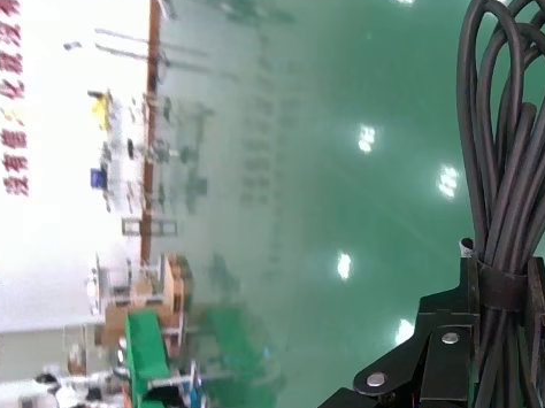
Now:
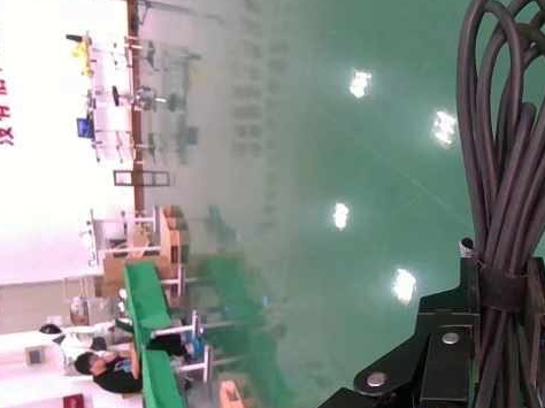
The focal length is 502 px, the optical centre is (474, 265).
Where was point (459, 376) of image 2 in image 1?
on the gripper
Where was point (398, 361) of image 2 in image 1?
on the gripper
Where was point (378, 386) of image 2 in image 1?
on the gripper
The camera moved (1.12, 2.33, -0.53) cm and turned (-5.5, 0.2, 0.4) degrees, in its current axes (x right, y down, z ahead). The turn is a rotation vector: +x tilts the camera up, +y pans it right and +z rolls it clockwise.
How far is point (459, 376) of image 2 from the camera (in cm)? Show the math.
In image 1: it moves with the camera, so can't triangulate
Estimated depth ≈ 10.9 cm
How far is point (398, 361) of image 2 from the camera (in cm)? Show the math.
In image 1: it moves with the camera, so can't triangulate
Estimated depth ≈ 11.7 cm
